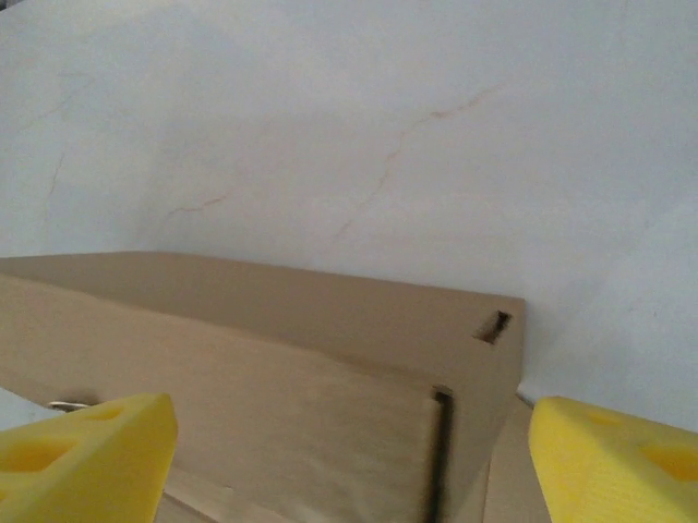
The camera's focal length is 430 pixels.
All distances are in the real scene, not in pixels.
Pixel 94,45 and pixel 570,179 sit about 52.3 cm from each other.
Pixel 94,45 has a depth from the camera of 48.6 cm.
Pixel 592,75 is at a depth of 24.2 cm.
Pixel 485,189 appears at a camera distance of 26.5 cm.
